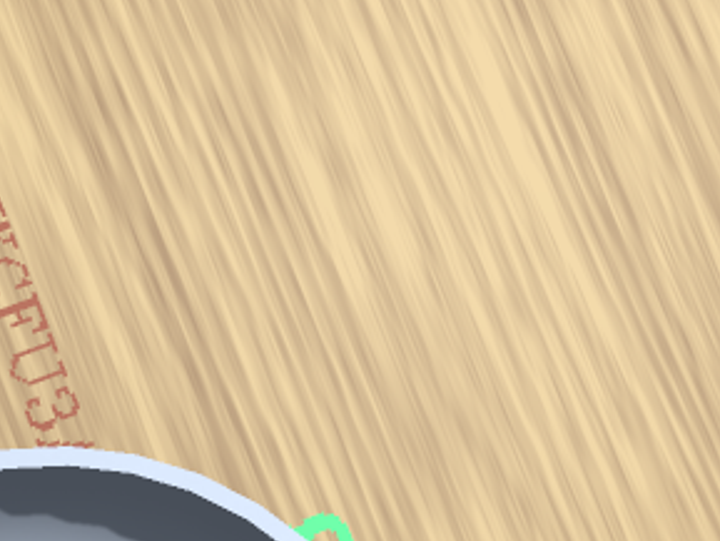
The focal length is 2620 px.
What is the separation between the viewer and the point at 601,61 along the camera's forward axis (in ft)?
1.579

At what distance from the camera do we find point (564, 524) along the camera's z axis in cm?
46.3

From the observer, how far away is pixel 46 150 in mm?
468

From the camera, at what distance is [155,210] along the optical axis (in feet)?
1.533
